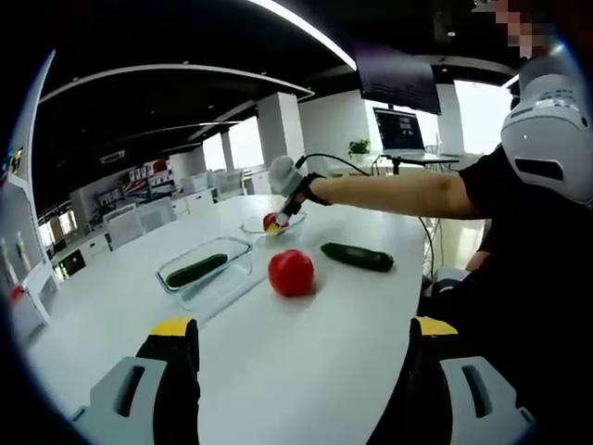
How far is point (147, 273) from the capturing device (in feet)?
1.40

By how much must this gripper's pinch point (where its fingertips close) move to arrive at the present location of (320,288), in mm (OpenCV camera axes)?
(31, 54, 191)

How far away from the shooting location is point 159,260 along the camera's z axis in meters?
0.50

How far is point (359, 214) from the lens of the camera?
24.47 inches

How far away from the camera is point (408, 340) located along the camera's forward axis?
0.605 ft

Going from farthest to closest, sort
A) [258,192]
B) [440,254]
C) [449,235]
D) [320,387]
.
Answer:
[258,192], [449,235], [440,254], [320,387]

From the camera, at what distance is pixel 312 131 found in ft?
15.79

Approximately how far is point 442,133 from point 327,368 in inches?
187.49

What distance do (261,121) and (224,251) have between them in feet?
15.03

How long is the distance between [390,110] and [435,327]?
1.04 meters

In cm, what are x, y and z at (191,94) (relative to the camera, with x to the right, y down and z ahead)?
(-221.5, -260.8, 276.4)

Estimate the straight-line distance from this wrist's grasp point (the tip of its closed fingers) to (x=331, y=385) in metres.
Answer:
0.12

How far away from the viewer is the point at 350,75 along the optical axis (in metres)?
3.34

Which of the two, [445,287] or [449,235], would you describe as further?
[449,235]

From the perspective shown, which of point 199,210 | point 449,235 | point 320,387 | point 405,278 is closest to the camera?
point 320,387

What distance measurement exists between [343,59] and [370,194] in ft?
11.00

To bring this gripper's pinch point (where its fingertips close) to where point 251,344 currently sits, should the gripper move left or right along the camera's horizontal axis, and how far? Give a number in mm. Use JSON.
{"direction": "left", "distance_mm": 66}

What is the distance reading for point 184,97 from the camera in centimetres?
279.6

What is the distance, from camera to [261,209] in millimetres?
879

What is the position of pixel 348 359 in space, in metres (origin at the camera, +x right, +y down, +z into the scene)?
(0.052, 0.152, 0.183)

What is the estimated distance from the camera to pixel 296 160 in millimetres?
4292

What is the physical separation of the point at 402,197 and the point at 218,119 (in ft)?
20.22

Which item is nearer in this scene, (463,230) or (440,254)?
(440,254)

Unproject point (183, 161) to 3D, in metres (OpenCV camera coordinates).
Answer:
(-4.432, -2.379, 6.056)

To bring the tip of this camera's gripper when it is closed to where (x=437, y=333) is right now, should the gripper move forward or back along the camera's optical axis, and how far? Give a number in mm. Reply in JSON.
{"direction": "back", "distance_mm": 53}

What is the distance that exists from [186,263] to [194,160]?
7.10 m

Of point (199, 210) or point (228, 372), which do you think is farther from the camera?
point (199, 210)
